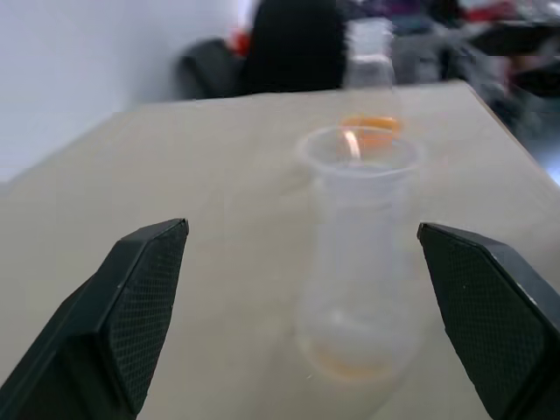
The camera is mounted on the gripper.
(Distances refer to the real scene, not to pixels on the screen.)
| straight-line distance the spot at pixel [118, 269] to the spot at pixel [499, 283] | 7.4cm |
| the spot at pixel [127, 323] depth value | 6.3cm |
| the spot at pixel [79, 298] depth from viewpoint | 6.1cm |
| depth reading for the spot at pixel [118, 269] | 6.7cm |
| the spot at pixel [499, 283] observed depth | 6.6cm |
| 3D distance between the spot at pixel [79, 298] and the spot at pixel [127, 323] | 0.9cm |
